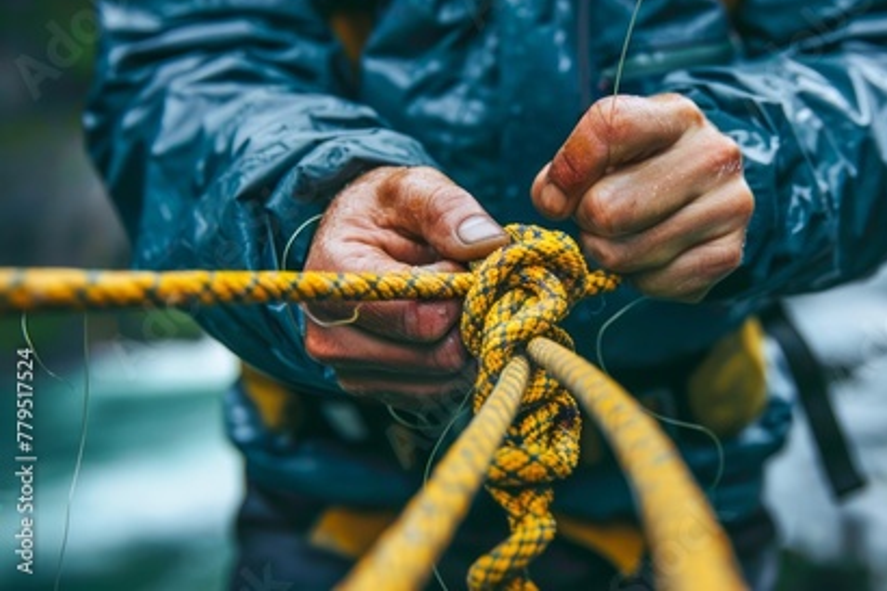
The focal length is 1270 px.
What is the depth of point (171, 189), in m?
0.549
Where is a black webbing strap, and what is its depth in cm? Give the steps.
Location: (816, 403)
Edge pixels: (775, 304), (851, 492)
Size in pixels = sqrt((851 - 775)^2 + (492 - 304)^2) = 203 px
Real size: about 11.0 cm
Depth = focal length * real size / size in pixels = 1270 * 11.0 / 203 = 68.8 cm
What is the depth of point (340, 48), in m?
0.593
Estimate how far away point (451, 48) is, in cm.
55.5
